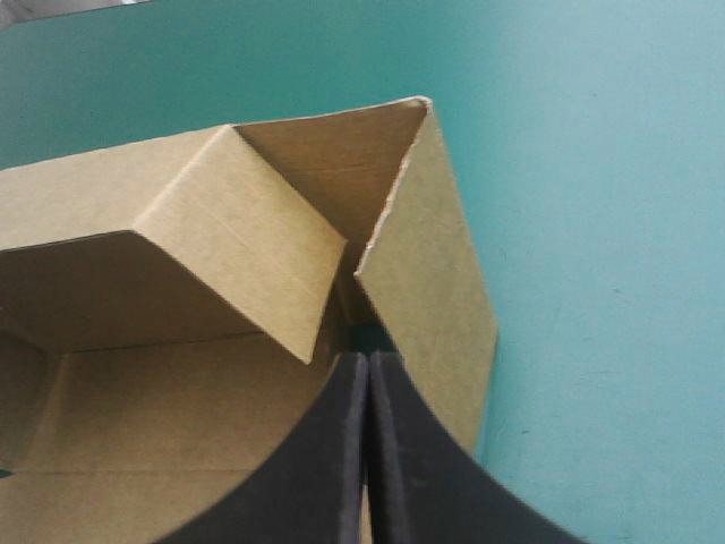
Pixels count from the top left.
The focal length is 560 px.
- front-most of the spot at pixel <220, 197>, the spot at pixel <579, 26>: spot at pixel <220, 197>
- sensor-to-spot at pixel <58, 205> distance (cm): 25.0
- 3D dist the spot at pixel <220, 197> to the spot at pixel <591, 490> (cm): 25.0
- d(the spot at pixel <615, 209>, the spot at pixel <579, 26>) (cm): 19.2
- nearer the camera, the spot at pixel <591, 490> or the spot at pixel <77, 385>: spot at pixel <591, 490>
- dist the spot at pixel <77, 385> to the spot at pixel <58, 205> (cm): 26.7
